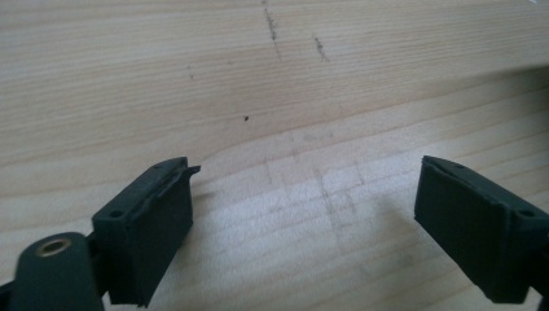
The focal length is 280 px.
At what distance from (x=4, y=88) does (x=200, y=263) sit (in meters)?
0.117

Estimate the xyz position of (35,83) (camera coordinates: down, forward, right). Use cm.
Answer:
(-3.2, 12.5, -10.7)

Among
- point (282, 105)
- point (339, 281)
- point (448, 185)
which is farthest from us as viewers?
point (282, 105)

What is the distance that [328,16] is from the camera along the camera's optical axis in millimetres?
150

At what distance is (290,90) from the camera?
130 mm

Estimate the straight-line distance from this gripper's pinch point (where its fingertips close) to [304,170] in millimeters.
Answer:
3

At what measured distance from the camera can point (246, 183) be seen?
0.111 meters

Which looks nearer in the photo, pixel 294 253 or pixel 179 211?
pixel 179 211

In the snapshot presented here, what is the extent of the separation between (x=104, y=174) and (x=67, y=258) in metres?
0.061

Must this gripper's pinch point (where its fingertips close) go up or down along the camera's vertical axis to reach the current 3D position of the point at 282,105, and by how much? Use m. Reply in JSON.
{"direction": "up", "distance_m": 0.030}

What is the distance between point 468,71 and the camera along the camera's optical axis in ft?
0.456

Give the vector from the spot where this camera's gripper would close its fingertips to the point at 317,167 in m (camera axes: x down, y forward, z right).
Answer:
(-0.002, 0.001, 0.008)

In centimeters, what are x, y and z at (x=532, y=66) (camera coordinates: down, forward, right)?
(-4.5, 14.2, 13.1)

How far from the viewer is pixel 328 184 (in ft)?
0.369

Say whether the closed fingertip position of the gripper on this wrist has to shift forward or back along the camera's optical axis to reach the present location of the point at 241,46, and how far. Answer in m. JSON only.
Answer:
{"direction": "forward", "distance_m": 0.025}

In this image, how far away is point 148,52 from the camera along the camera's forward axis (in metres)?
0.134

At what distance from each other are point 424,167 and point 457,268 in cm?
4.4

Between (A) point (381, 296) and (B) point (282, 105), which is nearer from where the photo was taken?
(A) point (381, 296)

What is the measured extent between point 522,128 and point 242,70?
13.1 centimetres

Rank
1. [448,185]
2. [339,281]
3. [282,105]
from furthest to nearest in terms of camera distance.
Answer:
[282,105]
[339,281]
[448,185]

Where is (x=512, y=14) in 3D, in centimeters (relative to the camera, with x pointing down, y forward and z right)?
(-7.9, 15.7, 13.3)

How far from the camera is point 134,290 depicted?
2.47 inches

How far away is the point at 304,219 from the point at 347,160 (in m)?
0.031

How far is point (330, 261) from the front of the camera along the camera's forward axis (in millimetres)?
101

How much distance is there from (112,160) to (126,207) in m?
0.060

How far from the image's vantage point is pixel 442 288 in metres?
0.098

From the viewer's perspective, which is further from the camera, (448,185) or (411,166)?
(411,166)
